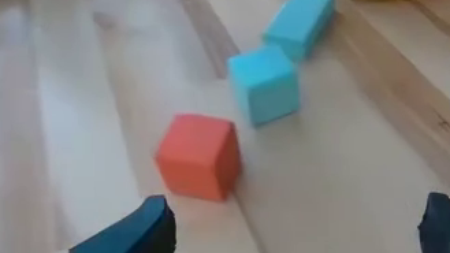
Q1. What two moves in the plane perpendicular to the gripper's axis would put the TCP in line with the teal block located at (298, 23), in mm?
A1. 17 mm to the right, then 30 mm up.

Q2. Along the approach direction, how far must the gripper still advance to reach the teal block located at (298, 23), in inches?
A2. 7.8 in.

